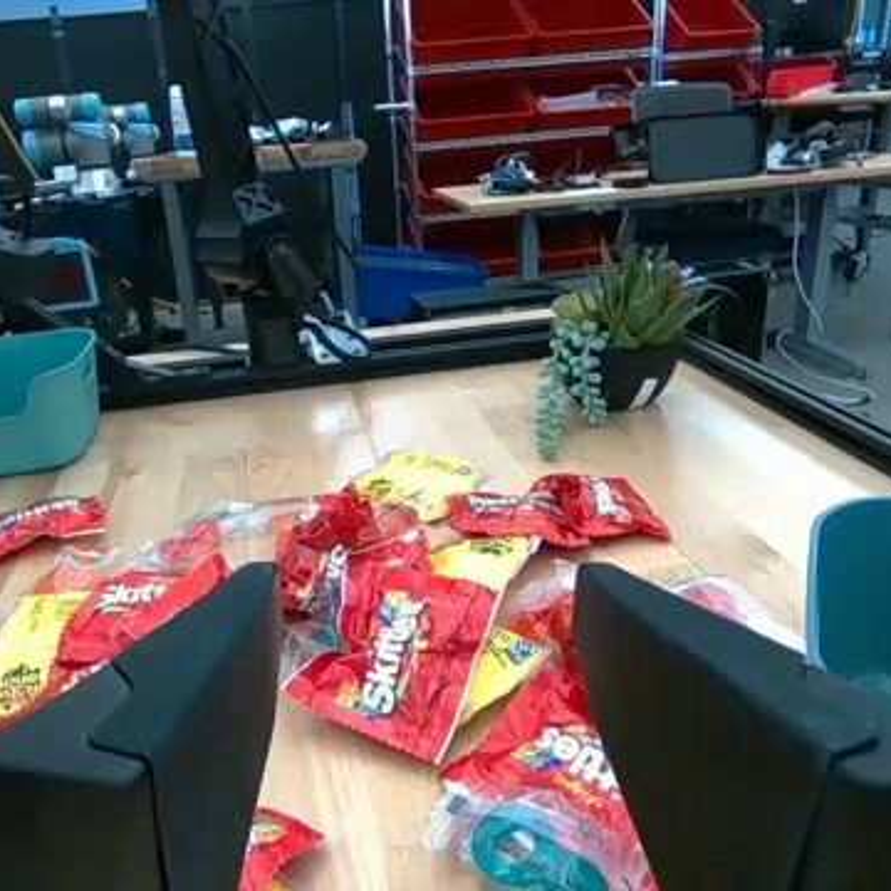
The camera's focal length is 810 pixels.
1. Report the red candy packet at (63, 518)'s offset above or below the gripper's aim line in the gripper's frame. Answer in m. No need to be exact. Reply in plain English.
You'd move 0.16 m down.
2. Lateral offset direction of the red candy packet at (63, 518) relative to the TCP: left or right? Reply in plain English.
Left, no doubt.
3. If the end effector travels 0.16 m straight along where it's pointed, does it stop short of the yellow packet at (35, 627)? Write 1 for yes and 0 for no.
1
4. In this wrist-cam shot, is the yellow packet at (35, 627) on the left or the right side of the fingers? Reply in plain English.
Pretty sure it's left.
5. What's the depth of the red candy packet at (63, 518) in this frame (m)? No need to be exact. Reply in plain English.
Its depth is about 0.51 m.
